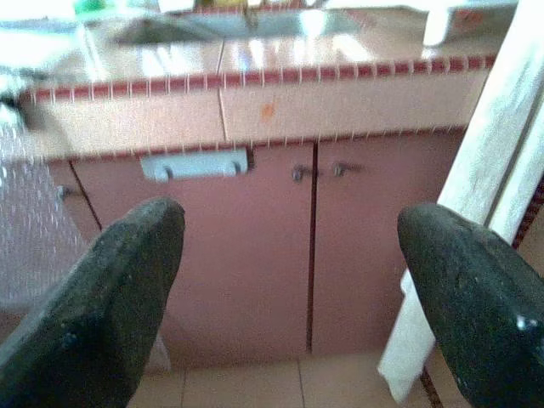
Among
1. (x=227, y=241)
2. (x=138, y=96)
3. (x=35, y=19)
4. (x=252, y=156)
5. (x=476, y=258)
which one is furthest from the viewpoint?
(x=35, y=19)

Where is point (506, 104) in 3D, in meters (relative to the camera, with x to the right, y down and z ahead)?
(0.245, -0.097, 0.346)

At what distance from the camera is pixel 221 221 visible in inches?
20.68

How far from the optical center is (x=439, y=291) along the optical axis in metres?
0.08

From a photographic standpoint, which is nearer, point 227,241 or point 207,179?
point 207,179

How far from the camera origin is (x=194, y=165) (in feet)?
1.47

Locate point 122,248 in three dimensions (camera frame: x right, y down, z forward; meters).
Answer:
(-0.030, 0.010, 0.069)

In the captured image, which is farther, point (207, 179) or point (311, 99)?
point (207, 179)

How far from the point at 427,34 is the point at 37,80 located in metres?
0.44

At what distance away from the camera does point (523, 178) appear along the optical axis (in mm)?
386

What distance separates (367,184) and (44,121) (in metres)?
0.41

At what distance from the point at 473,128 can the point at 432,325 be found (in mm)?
370

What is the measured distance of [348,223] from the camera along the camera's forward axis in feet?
1.81

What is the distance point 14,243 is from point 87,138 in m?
0.20

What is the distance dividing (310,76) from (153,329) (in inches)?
12.98

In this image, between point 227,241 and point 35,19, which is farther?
point 35,19

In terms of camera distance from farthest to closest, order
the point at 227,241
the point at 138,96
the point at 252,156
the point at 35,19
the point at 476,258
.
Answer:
1. the point at 35,19
2. the point at 227,241
3. the point at 252,156
4. the point at 138,96
5. the point at 476,258

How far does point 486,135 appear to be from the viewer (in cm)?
37.0

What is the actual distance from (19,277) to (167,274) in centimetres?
53.5

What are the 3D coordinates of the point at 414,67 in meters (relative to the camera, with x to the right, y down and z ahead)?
(0.156, -0.141, 0.360)

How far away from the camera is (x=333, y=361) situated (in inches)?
33.85

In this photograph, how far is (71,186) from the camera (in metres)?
0.45

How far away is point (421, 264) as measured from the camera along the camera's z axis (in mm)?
88
